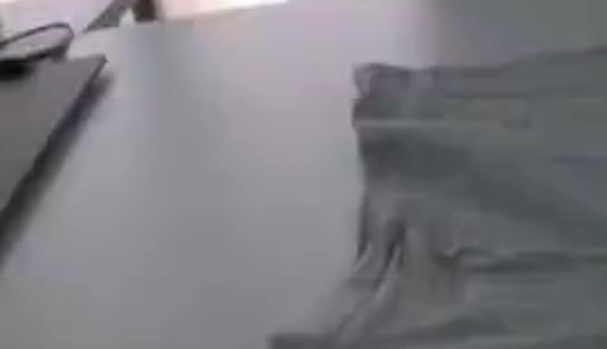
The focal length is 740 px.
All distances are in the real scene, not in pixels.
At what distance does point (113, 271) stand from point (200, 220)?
0.05m

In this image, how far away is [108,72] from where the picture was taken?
59.2 cm

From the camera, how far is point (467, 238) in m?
0.30

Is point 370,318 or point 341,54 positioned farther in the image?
point 341,54

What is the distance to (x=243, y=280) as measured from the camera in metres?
0.31

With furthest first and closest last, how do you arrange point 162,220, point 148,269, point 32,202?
point 32,202, point 162,220, point 148,269

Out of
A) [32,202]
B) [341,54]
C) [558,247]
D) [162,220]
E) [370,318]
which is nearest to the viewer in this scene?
[370,318]

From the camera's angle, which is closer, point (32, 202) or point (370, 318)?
point (370, 318)

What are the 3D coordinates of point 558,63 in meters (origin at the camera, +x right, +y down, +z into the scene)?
(0.144, -0.063, 0.441)

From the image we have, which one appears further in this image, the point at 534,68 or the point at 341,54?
the point at 341,54

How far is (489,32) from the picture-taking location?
522 millimetres

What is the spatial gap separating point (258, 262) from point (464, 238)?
0.09 meters

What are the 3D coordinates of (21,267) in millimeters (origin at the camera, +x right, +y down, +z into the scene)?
(-138, 45, 346)

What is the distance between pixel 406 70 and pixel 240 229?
170 millimetres

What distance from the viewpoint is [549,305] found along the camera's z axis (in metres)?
0.25

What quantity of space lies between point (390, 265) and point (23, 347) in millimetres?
153

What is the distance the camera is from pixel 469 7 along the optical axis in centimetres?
57.2

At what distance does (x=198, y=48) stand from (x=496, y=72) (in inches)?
10.12

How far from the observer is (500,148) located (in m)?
0.36

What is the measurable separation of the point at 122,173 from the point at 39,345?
149 mm

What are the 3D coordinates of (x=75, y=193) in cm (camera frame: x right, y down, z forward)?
(-13.0, 1.1, 40.9)

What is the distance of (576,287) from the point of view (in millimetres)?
265

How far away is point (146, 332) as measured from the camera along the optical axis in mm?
289
